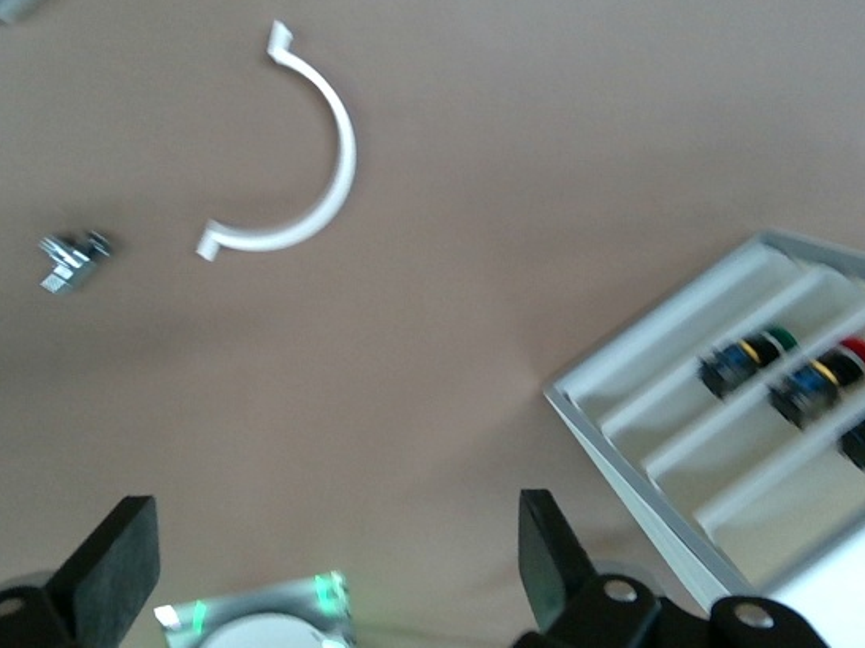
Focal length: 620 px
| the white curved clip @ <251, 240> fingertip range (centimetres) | 37.6 |
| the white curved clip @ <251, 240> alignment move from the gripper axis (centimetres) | left by 9.9 / up by 6.0 |
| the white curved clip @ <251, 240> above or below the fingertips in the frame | above |
